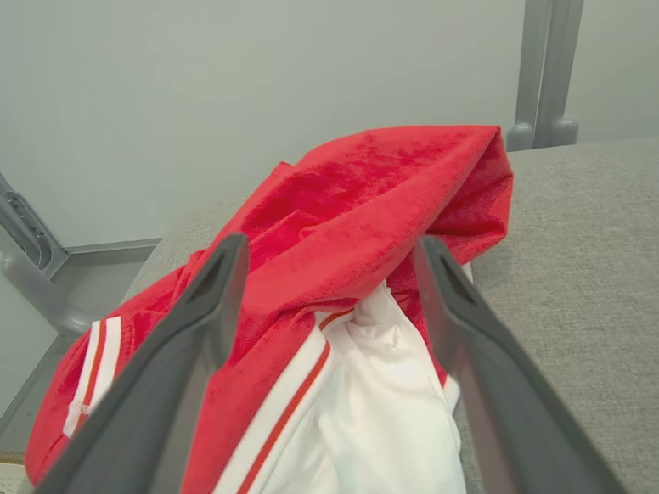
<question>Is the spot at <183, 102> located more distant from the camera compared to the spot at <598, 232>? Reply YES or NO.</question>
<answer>YES</answer>
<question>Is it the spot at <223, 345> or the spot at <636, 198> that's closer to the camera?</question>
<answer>the spot at <223, 345></answer>
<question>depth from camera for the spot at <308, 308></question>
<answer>0.194 meters</answer>
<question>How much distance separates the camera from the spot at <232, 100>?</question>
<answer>0.682 meters</answer>
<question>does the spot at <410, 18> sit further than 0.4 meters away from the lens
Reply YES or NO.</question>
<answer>YES</answer>
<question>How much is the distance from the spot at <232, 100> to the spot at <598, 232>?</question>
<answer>0.580 meters</answer>
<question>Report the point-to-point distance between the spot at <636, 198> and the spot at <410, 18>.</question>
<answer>0.409 meters</answer>
